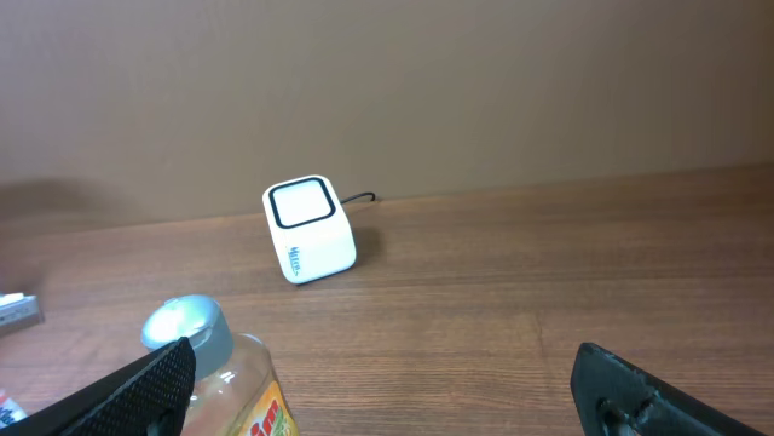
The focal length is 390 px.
1. Moving sideways at a steady speed, the silver cap at (x=189, y=316) would exit the picture slowest by heading which way, right or left?
right
2. If the camera panned left, would the silver cap at (x=189, y=316)'s distance from the centre of the view grow?
no
